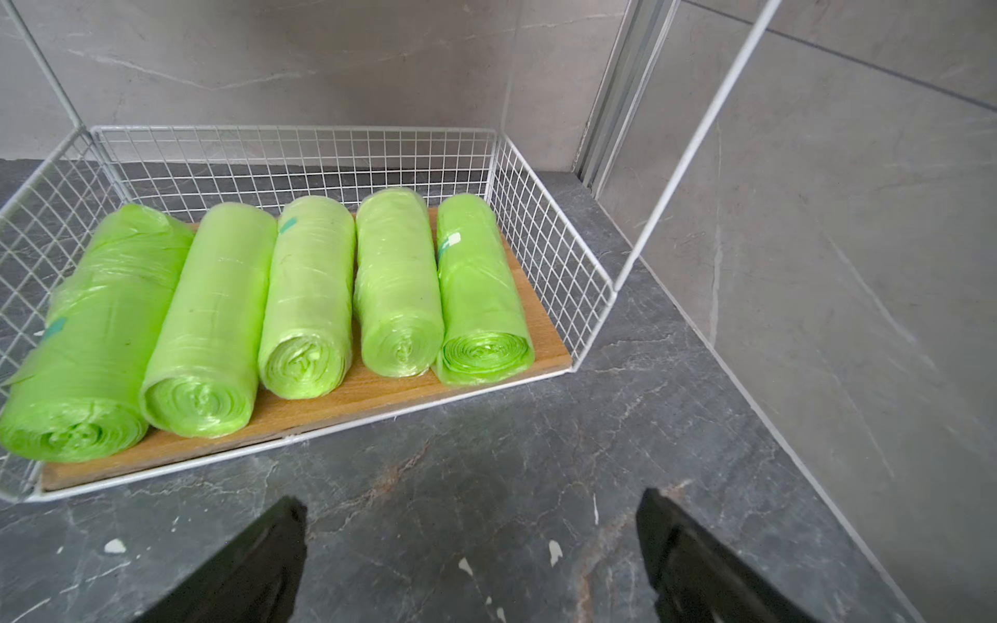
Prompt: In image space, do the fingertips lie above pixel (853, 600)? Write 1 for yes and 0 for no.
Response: 1.

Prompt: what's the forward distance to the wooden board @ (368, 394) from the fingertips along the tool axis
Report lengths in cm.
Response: Close to 10.5cm.

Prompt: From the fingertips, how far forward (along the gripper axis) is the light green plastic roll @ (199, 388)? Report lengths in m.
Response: The light green plastic roll @ (199, 388): 0.066m.

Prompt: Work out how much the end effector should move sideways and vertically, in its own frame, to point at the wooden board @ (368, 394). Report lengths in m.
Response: The gripper should go 0.069m to the left and 0.048m down.

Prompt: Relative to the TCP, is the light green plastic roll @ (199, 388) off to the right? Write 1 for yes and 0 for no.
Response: 0

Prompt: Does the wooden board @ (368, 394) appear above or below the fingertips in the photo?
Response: In the photo, the wooden board @ (368, 394) is above the fingertips.

